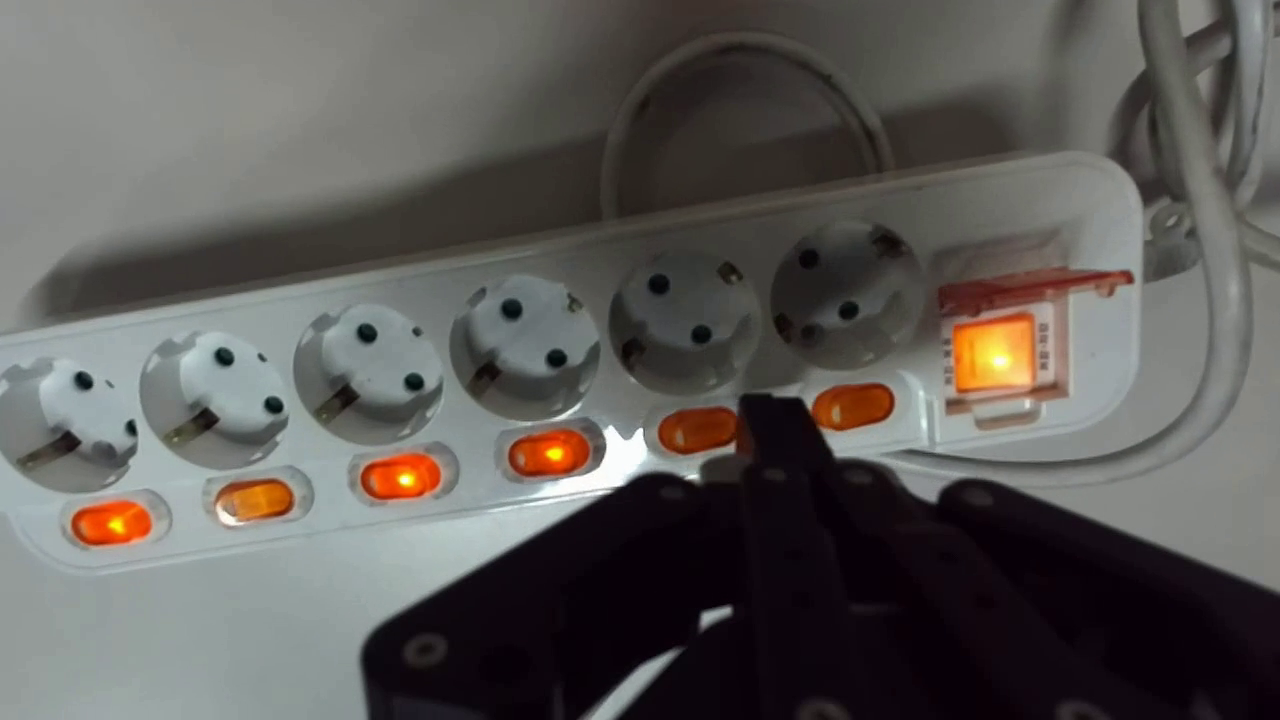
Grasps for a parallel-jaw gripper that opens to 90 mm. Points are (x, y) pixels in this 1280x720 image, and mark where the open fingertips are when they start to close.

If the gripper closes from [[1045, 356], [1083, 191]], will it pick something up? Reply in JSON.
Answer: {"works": true}

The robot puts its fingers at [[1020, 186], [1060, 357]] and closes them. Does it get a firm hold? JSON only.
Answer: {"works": true}

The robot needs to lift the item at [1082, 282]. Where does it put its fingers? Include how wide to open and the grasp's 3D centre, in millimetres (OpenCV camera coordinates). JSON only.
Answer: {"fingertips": [[1030, 339], [1053, 210]], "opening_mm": 32, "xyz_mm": [98, -22, 181]}

